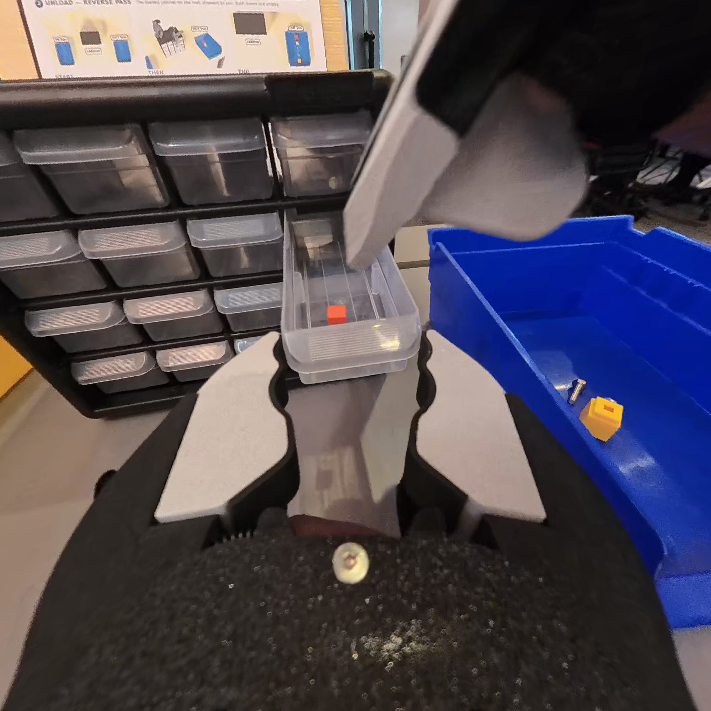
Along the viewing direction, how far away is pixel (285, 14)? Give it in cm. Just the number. 31.2
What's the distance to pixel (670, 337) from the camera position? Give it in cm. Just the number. 26.6
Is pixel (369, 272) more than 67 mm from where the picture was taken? yep
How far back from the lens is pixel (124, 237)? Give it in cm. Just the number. 17.5
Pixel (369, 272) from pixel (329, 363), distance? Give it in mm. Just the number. 70
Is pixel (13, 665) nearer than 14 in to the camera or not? yep
